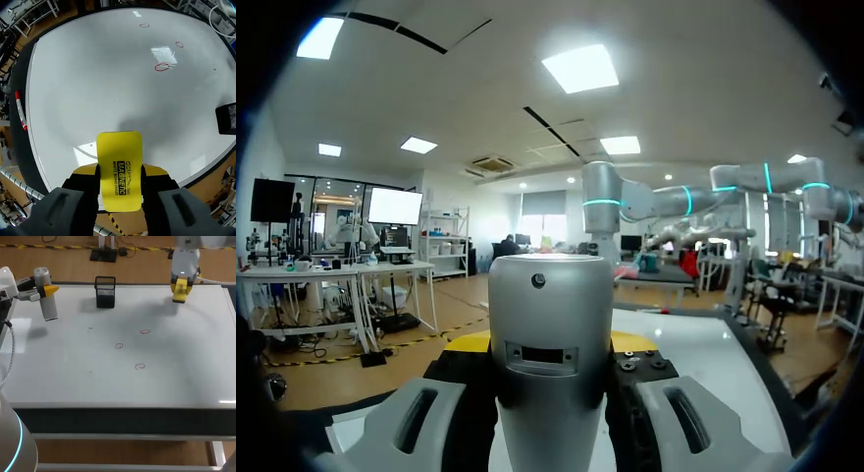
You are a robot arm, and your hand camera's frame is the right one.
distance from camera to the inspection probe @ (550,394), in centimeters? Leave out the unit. 6.8
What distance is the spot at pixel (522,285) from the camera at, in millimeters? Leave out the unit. 75
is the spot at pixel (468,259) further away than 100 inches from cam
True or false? True.
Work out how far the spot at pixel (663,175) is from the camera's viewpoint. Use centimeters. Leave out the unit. 385.9
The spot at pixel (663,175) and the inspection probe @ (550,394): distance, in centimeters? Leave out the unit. 469.9
